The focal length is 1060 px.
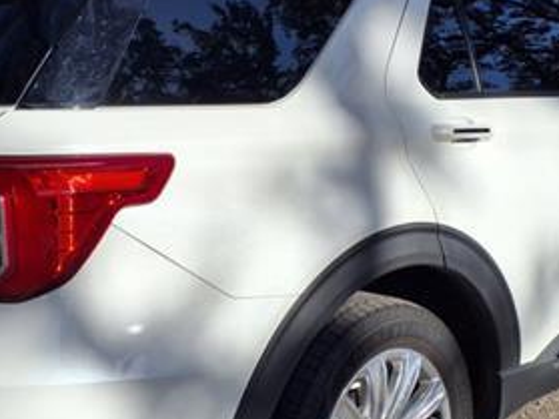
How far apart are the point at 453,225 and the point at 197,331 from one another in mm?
909

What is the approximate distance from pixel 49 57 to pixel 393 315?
1109 millimetres

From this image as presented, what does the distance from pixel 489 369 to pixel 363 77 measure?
3.26 ft

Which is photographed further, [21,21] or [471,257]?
[471,257]

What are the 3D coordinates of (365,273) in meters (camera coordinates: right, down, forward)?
(0.22, 0.16, 2.66)

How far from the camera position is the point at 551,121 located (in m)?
3.32

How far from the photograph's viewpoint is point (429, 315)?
2912 millimetres

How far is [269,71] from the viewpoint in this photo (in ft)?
8.62

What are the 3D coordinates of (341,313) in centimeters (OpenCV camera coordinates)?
(16, 26, 269)

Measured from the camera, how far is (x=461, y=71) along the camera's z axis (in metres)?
3.11

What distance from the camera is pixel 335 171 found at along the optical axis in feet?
8.57

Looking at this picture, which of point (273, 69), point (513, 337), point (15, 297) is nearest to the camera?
point (15, 297)

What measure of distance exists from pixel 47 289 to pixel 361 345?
0.85 meters

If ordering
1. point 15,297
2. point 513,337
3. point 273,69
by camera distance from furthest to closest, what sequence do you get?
point 513,337, point 273,69, point 15,297

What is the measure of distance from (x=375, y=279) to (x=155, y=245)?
0.70 m

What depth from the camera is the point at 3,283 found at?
2.20 meters

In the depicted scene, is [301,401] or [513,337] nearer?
[301,401]

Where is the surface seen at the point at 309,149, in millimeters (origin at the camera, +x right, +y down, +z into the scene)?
(72, -146, 2563)

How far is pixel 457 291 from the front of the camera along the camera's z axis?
302cm

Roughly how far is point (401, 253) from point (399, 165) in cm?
24

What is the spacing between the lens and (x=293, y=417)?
100 inches

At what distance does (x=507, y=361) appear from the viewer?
125 inches
